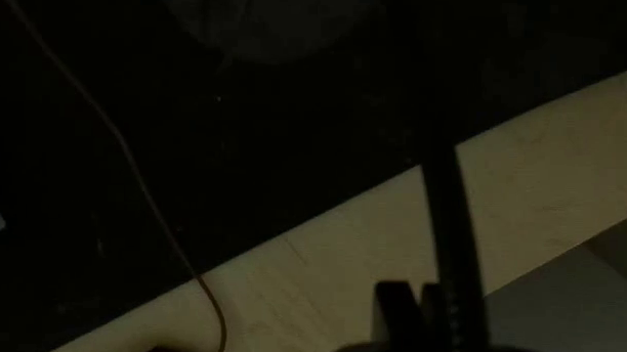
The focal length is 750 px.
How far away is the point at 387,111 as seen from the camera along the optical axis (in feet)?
1.570

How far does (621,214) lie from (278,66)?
0.904 ft

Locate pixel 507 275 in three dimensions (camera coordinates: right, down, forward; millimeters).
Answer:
(140, 73, 545)

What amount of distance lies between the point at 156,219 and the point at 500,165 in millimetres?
231

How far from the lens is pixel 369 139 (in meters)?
0.482

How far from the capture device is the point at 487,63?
1.575ft

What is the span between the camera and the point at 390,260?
0.519 meters

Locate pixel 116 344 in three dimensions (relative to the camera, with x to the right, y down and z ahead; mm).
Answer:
(-134, 115, 499)

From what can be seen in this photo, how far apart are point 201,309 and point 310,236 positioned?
0.090 meters

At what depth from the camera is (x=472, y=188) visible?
1.688ft

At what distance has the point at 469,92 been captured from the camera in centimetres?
48.4

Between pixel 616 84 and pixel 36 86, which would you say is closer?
pixel 36 86

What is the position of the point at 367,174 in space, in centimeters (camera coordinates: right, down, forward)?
(3.5, 0.0, 49.0)

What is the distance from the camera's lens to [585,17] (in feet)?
1.577

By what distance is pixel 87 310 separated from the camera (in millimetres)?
485

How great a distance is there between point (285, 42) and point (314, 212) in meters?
0.111

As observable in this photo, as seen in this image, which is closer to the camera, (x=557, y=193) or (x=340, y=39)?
(x=340, y=39)

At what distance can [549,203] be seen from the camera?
531 millimetres

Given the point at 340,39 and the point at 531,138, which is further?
the point at 531,138

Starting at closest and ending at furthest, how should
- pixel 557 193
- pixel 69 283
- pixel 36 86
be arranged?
pixel 36 86, pixel 69 283, pixel 557 193

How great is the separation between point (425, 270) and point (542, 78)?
0.489 feet

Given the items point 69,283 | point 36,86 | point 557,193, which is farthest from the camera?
point 557,193
